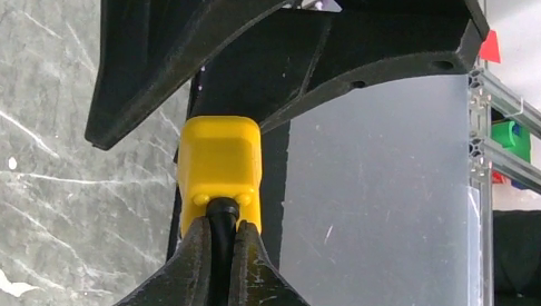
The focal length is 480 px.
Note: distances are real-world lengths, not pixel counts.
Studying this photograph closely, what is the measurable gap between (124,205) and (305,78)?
0.835ft

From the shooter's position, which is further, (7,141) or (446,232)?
(446,232)

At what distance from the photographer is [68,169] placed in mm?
360

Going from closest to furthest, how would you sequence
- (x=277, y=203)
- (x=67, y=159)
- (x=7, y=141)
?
(x=7, y=141) → (x=67, y=159) → (x=277, y=203)

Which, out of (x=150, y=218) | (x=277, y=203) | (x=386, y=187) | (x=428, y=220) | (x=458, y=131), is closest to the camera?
(x=150, y=218)

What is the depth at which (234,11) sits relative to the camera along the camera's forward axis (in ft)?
0.438

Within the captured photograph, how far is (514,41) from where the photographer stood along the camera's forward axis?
66.96 inches

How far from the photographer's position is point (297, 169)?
0.517 m

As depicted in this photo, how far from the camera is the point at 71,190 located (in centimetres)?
35.9

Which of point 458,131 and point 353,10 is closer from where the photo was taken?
point 353,10

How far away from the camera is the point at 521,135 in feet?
2.998

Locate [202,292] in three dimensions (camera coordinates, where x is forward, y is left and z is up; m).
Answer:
(0.089, 0.013, -0.026)

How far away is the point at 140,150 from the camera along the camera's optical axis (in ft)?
1.320

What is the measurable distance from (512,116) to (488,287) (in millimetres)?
322

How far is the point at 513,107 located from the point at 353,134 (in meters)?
0.442

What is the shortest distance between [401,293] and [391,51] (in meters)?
0.505

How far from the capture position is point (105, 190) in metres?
0.377

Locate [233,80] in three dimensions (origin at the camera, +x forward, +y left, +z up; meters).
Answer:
(0.198, 0.016, 0.029)

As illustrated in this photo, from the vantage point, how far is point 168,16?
0.151m

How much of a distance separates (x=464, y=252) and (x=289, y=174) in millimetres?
371

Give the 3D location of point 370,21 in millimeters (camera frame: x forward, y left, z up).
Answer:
(172, -35, 46)

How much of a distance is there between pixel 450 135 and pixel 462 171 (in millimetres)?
62

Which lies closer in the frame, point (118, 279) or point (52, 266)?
point (52, 266)
